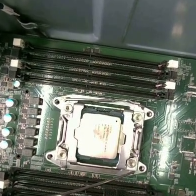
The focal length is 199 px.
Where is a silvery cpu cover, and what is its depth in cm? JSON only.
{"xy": [66, 141], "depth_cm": 19.5}
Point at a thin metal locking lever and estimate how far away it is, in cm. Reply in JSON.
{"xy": [91, 185], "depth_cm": 19.6}
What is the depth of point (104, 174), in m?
0.201
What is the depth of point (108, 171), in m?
0.201
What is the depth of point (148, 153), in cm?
20.3
